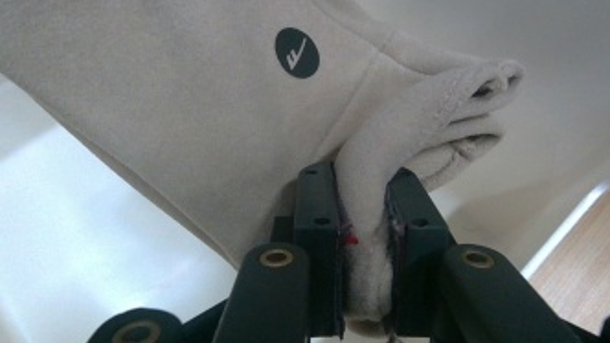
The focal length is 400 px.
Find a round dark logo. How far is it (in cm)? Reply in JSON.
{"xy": [294, 46], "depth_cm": 14.5}
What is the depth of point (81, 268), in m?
0.198
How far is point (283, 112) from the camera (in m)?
0.141
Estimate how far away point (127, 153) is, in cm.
11.2
